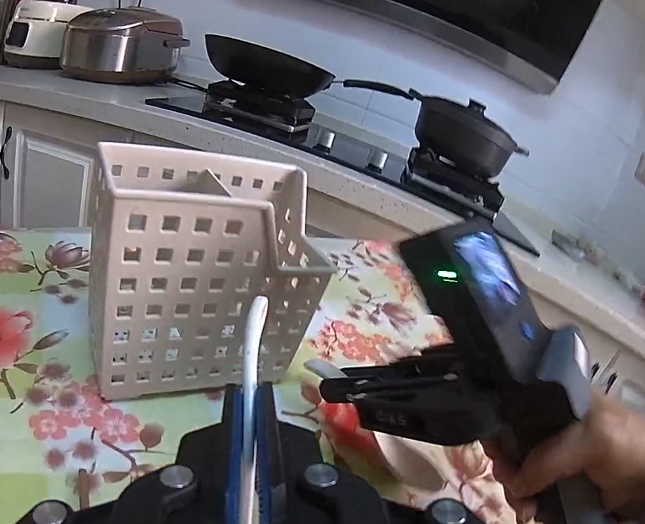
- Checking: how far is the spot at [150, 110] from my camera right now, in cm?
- ~65 centimeters
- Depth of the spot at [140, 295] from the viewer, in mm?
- ~200 millimeters
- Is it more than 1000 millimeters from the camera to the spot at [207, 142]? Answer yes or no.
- no
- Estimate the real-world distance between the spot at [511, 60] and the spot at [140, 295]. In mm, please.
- ~1118 millimeters
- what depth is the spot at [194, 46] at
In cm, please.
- ~112 centimeters
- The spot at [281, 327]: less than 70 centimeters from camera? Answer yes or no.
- yes
